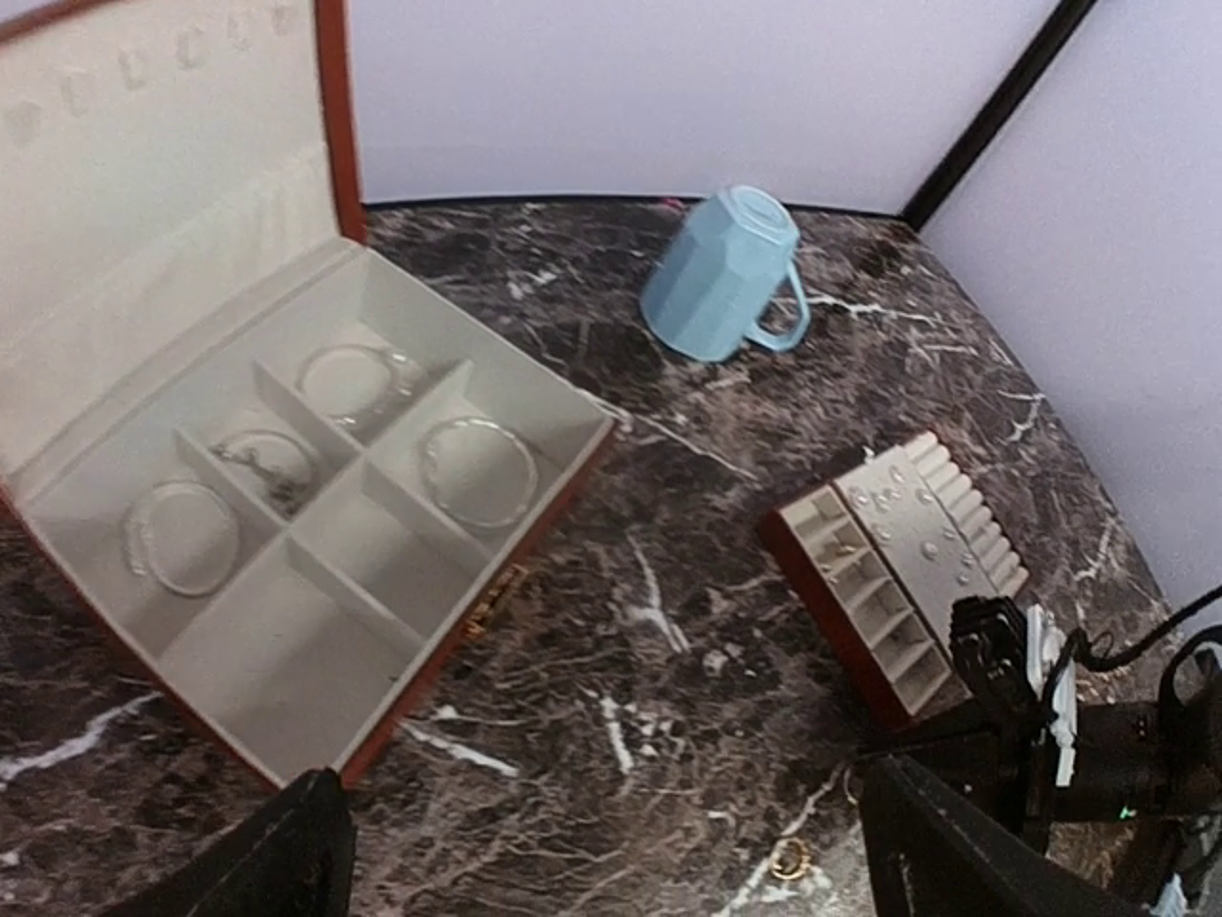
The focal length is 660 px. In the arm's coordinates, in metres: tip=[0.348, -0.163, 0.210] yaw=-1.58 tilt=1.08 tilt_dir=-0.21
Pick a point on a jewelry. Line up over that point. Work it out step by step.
Jewelry: at (472, 457)
Where the gripper would land: (445, 844)
Offset right in the picture ≈ -0.005 m, ignoring height (the point only appears right of the landing spot because of the viewpoint)
Offset up in the picture ≈ 0.195 m
Picture right, in the arm's axes = (cos(yaw), sin(yaw)) = (cos(-1.58), sin(-1.58)) = (-0.009, -1.000)
Picture up, in the arm's axes = (-sin(yaw), cos(yaw)) = (1.000, -0.009)
Move = offset right × picture right + offset up × picture up = -0.005 × (-0.009, -1.000) + 0.195 × (1.000, -0.009) = (0.195, 0.003) m
Target = tip + move = (0.348, -0.163) + (0.195, 0.003) = (0.543, -0.160) m
Distance to move = √(0.195² + 0.003²) = 0.195 m
Lined up to begin with (within 0.02 m)? 0.195 ≥ 0.02, so no
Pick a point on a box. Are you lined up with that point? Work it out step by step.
Box: at (287, 467)
Where the gripper would land: (445, 844)
Offset right in the picture ≈ -0.101 m
Offset up in the picture ≈ 0.168 m
Picture right, in the arm's axes = (cos(yaw), sin(yaw)) = (cos(-1.58), sin(-1.58)) = (-0.009, -1.000)
Picture up, in the arm's axes = (-sin(yaw), cos(yaw)) = (1.000, -0.009)
Move = offset right × picture right + offset up × picture up = -0.101 × (-0.009, -1.000) + 0.168 × (1.000, -0.009) = (0.169, 0.099) m
Target = tip + move = (0.348, -0.163) + (0.169, 0.099) = (0.517, -0.064) m
Distance to move = √(0.169² + 0.099²) = 0.196 m
Lined up (within 0.02 m)? 0.196 ≥ 0.02, so no
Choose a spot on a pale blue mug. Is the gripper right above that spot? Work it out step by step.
Pale blue mug: at (715, 281)
Where the gripper would land: (445, 844)
Offset right in the picture ≈ 0.125 m
Offset up in the picture ≈ 0.323 m
Picture right, in the arm's axes = (cos(yaw), sin(yaw)) = (cos(-1.58), sin(-1.58)) = (-0.009, -1.000)
Picture up, in the arm's axes = (-sin(yaw), cos(yaw)) = (1.000, -0.009)
Move = offset right × picture right + offset up × picture up = 0.125 × (-0.009, -1.000) + 0.323 × (1.000, -0.009) = (0.322, -0.128) m
Target = tip + move = (0.348, -0.163) + (0.322, -0.128) = (0.670, -0.291) m
Distance to move = √(0.322² + (-0.128)²) = 0.347 m
Lined up (within 0.02 m)? 0.347 ≥ 0.02, so no
